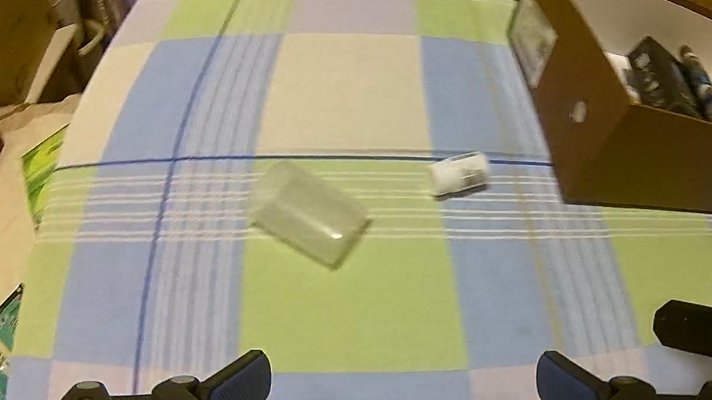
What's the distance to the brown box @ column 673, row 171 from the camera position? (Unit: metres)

0.313

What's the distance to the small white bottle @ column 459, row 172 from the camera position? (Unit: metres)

0.326

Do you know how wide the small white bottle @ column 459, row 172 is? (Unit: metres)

0.029

